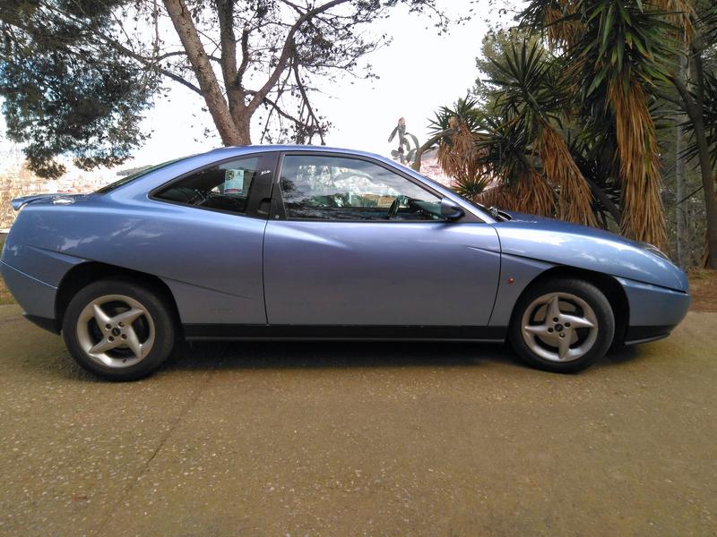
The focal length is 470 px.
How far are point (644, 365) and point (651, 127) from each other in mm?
4218

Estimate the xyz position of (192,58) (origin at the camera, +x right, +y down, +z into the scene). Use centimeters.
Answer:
(-265, -335, 749)

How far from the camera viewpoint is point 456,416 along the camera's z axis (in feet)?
8.37

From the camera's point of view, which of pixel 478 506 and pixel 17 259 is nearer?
pixel 478 506

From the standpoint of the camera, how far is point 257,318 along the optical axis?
9.74 ft

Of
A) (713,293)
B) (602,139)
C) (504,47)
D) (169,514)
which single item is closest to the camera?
(169,514)

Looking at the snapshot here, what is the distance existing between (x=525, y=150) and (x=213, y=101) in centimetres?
510

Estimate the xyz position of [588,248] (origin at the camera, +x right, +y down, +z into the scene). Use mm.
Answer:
(1474, -129, 3010)

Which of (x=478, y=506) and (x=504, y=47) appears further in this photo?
(x=504, y=47)

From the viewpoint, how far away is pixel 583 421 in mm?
2504

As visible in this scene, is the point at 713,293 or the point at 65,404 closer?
the point at 65,404

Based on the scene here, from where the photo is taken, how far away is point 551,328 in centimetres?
304

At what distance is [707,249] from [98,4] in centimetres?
1160

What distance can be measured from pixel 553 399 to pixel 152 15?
30.4ft

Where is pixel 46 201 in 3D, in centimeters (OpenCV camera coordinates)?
(-204, -44, 306)

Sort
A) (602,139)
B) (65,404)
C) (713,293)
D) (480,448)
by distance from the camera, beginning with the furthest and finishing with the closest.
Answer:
(602,139), (713,293), (65,404), (480,448)

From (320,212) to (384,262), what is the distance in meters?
0.53

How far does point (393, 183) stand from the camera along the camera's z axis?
3111mm

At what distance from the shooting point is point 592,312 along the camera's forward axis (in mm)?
3002

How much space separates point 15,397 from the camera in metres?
2.79

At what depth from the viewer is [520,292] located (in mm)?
2982

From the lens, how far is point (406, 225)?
300cm

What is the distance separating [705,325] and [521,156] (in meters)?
3.86
